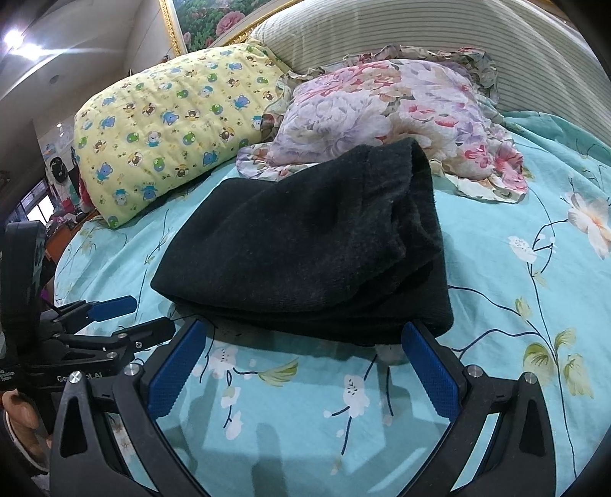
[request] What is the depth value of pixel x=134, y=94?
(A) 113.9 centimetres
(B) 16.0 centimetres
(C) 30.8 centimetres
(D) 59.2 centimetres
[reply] (C)
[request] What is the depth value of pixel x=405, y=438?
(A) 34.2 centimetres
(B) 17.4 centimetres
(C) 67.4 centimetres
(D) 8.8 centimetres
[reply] (D)
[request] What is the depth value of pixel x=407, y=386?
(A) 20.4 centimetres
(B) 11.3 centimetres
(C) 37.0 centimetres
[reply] (B)
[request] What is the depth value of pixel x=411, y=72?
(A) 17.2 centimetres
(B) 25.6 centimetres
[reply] (B)
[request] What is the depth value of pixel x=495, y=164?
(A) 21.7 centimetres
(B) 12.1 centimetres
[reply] (A)
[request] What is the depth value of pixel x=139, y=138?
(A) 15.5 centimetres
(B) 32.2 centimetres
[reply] (B)
